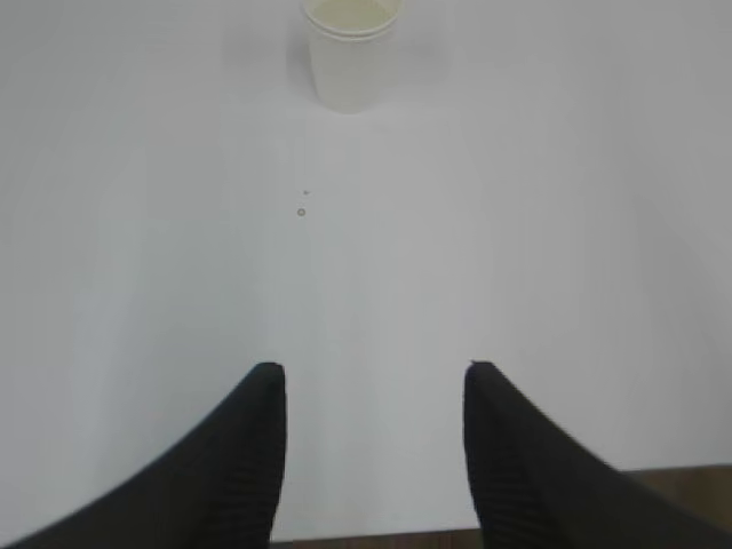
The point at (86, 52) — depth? 18.2in
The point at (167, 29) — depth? 18.8in
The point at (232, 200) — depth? 15.8in
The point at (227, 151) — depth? 16.6in
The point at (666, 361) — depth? 14.3in
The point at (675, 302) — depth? 15.1in
